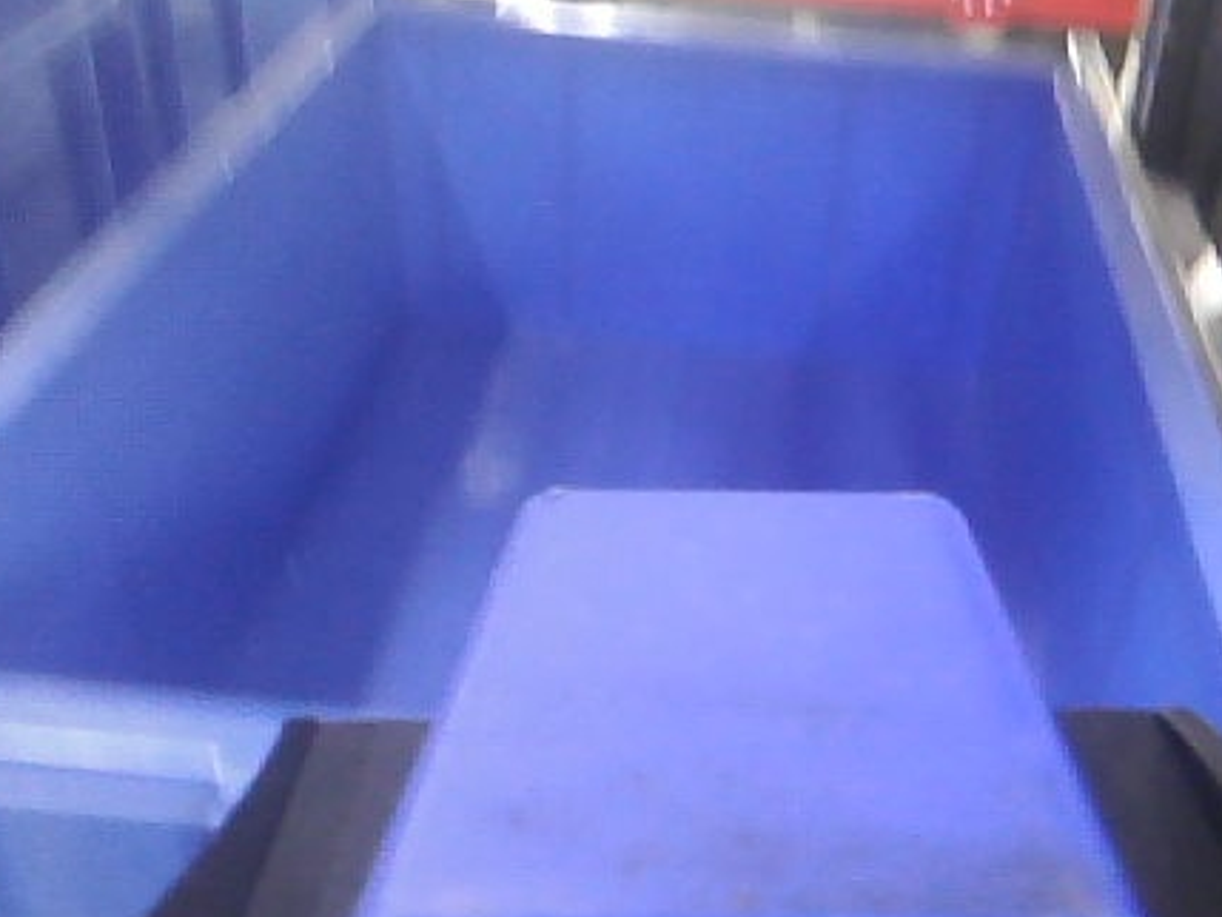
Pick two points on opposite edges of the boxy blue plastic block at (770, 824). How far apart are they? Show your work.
Real span: about 3.7 cm
Endpoints: (397, 824), (1095, 824)
Span in pixels = 1095 - 397 = 698 px
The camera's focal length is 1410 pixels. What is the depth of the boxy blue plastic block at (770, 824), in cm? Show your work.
Distance = focal length * real span / span in pixels = 1410 * 3.7 / 698 = 7.5 cm
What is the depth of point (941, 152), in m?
0.690
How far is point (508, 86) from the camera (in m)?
0.691
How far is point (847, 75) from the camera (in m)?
0.676
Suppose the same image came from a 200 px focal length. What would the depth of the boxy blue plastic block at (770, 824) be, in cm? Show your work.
Distance = focal length * real span / span in pixels = 200 * 3.7 / 698 = 1.1 cm
